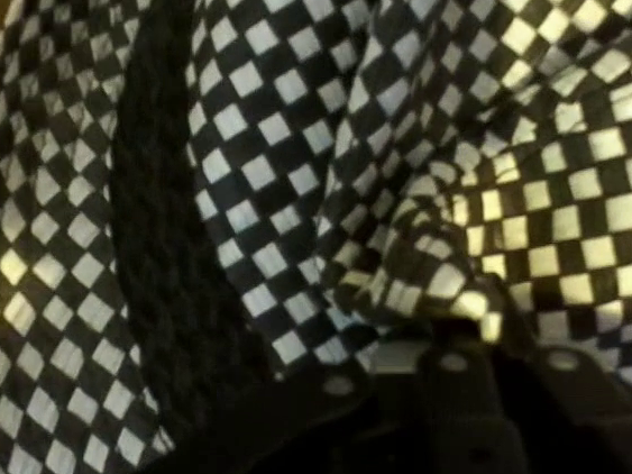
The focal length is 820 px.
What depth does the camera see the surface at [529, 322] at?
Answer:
The camera is separated from the surface at [529, 322] by 146 mm.
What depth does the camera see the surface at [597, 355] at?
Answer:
The camera is separated from the surface at [597, 355] by 147 mm.
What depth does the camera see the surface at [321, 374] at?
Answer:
The camera is separated from the surface at [321, 374] by 120 mm.
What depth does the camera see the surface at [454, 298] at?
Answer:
The camera is separated from the surface at [454, 298] by 139 mm.
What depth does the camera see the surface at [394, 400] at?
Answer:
The camera is separated from the surface at [394, 400] by 124 mm.
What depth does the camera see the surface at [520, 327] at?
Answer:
The camera is separated from the surface at [520, 327] by 141 mm.
